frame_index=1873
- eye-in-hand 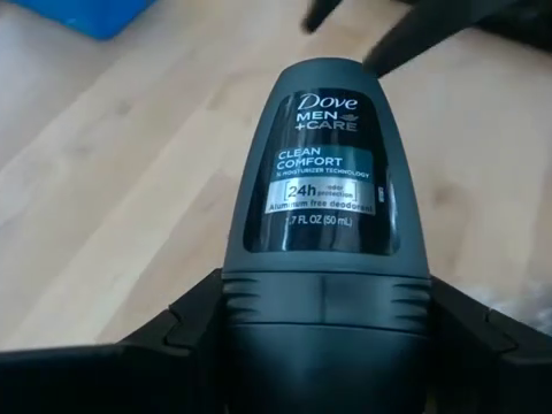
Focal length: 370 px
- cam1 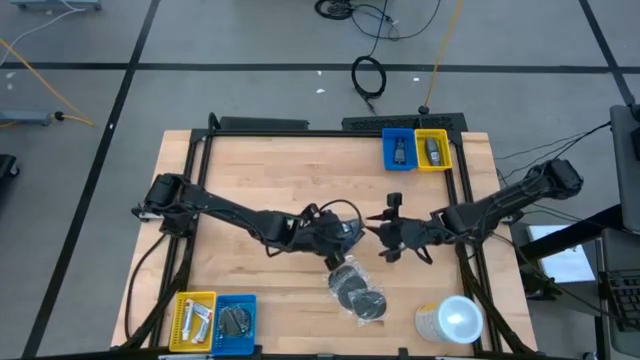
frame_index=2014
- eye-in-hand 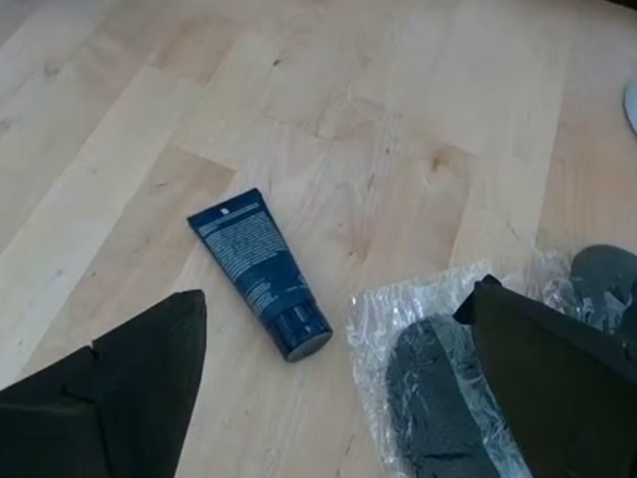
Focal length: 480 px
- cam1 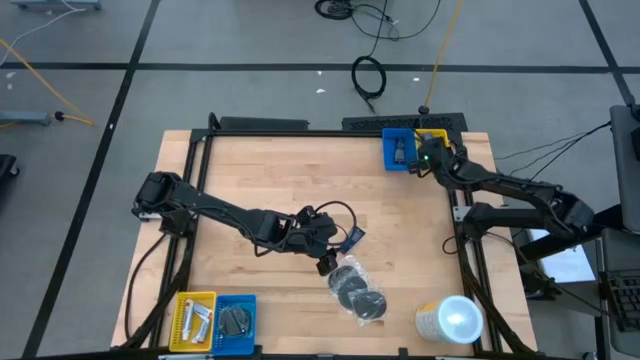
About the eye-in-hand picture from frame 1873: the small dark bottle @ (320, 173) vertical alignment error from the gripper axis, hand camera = 4 cm up
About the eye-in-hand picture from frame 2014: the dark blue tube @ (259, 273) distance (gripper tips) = 14 cm
